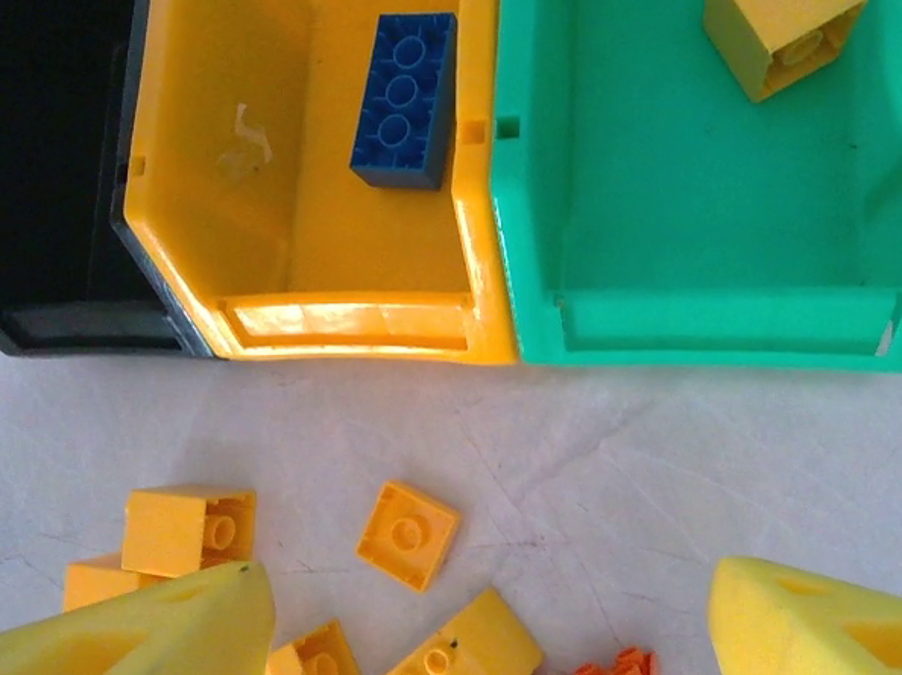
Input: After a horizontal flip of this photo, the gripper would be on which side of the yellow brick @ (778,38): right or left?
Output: right
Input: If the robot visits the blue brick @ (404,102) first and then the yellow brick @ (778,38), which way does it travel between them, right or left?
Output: right
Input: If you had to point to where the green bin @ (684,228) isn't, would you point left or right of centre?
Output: left
